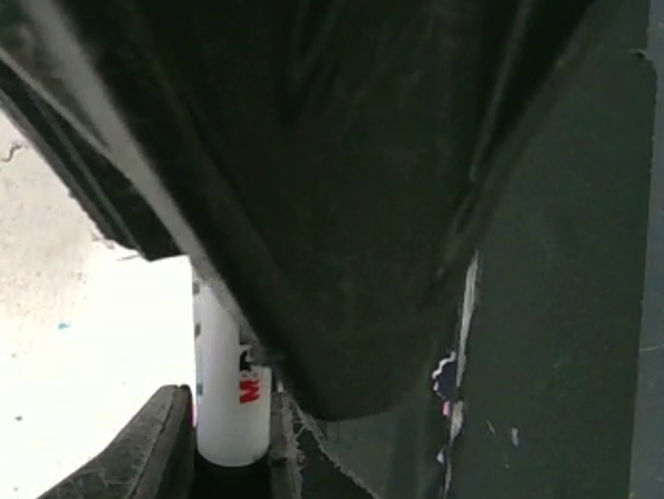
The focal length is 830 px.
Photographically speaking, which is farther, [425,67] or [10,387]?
[10,387]

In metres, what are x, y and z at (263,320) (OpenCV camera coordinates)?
(-0.006, 0.006, 0.066)

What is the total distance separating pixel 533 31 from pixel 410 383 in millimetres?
34

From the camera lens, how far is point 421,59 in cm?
6.4

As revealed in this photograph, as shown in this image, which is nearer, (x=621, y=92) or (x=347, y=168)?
(x=347, y=168)

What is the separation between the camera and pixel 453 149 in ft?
0.23

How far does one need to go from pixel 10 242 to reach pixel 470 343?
0.556 ft

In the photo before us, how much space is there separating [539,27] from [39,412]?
0.801 feet

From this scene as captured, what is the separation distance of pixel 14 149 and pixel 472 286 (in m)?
0.17

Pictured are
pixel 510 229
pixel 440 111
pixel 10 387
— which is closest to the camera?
pixel 440 111

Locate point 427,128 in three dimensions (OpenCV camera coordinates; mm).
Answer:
(7, -9, 67)

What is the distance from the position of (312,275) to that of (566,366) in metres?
0.27

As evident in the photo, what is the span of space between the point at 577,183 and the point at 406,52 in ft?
0.92

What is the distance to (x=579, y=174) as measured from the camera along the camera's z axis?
331 mm

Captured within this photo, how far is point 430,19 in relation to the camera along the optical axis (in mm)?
63

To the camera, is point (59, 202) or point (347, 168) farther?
point (59, 202)

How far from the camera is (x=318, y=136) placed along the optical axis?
6.1cm

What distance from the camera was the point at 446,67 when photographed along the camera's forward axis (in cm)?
6.6

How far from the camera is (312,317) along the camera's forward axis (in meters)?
0.07

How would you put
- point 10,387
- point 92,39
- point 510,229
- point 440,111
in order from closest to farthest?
point 92,39 → point 440,111 → point 10,387 → point 510,229

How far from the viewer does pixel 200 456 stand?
0.11 m

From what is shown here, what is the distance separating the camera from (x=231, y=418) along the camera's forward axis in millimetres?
108

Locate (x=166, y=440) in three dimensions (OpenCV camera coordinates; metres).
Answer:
(-0.022, 0.026, 0.108)
